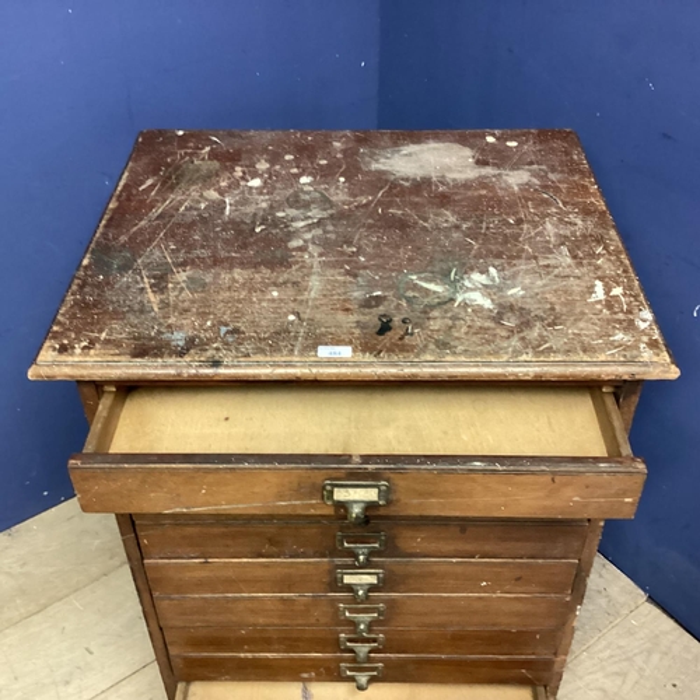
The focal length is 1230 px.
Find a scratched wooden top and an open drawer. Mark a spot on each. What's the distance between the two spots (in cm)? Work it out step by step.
Scratched wooden top: pixel (354, 265), depth: about 153.4 cm
Open drawer: pixel (359, 454), depth: about 139.7 cm
Difference in the image plane: about 22.4 cm
Depth difference = 153.4 - 139.7 = 13.7 cm
Straight-line distance = sqrt(difference in the image plane^2 + depth difference^2) = sqrt(22.4^2 + 13.7^2) = 26.3 cm
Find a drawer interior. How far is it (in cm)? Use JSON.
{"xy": [370, 420], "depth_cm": 150.8}
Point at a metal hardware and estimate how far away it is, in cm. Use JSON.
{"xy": [356, 497], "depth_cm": 139.0}
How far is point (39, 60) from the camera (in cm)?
177.9
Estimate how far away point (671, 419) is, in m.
1.85
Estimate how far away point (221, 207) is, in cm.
163.3
